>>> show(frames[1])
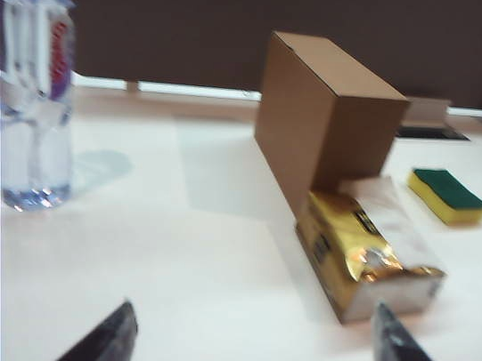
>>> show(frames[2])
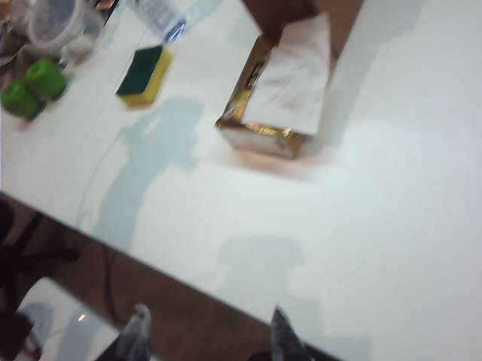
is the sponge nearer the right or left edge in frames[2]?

left

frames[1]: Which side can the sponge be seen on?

right

